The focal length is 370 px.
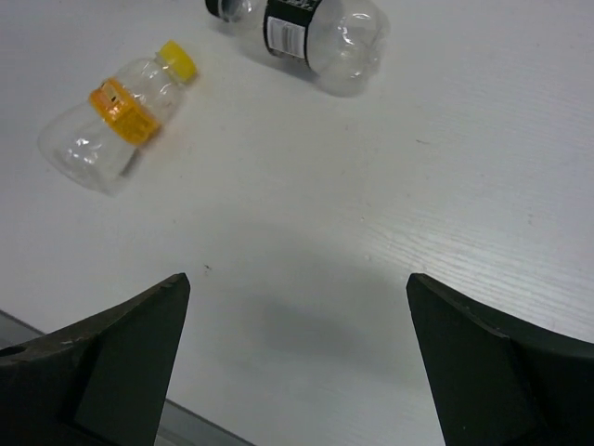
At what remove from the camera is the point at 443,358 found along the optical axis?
4.37 inches

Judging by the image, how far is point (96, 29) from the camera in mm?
377

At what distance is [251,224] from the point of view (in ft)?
1.018

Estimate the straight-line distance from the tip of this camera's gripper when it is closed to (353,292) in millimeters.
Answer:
145

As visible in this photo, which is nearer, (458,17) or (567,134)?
(567,134)

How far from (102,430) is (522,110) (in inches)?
12.50

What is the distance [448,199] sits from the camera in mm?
278

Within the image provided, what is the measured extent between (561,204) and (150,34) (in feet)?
1.292

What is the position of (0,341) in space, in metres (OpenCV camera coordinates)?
(-0.294, 0.113, 0.353)

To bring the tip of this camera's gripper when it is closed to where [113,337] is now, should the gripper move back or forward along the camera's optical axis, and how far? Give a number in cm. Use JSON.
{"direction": "back", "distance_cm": 5.6}

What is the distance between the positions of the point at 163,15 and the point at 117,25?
54 millimetres

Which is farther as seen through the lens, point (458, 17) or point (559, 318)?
point (458, 17)

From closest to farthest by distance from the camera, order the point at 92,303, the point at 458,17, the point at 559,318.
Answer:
the point at 559,318 < the point at 458,17 < the point at 92,303

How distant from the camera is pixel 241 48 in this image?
336 millimetres

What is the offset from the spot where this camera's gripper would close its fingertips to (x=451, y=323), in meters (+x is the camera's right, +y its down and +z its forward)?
(0.045, 0.005, -0.044)

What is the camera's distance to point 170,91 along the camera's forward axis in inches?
12.82

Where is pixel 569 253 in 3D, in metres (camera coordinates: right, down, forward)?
(0.189, 0.020, 0.255)

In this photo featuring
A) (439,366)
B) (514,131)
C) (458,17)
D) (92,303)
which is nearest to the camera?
(439,366)

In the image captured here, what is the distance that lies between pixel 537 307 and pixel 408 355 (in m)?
0.096

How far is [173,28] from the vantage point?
1.168 ft

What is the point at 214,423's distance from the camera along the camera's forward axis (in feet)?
0.967

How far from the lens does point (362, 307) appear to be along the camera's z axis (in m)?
0.281

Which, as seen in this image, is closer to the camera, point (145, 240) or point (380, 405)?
point (380, 405)

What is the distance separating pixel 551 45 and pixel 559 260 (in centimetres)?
16.4

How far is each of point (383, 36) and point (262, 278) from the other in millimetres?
228

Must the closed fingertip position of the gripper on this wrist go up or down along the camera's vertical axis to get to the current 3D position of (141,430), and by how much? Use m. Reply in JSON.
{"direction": "down", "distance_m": 0.037}

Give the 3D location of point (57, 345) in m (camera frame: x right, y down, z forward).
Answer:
(-0.054, 0.027, 0.080)
